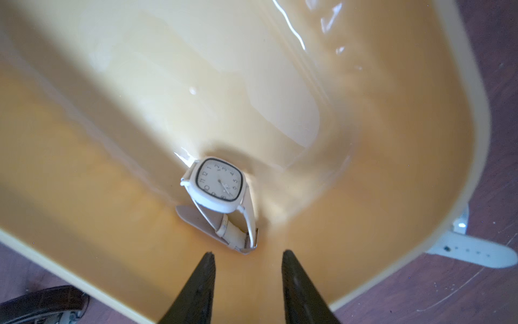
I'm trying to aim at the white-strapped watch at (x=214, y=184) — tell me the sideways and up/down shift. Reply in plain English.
Pointing the fingers straight at the white-strapped watch at (x=214, y=184) calls for a shift of 2.4 cm to the left and 2.3 cm up.
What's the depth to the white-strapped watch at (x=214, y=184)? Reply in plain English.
Seen from the camera, the white-strapped watch at (x=214, y=184) lies at a depth of 11.6 cm.
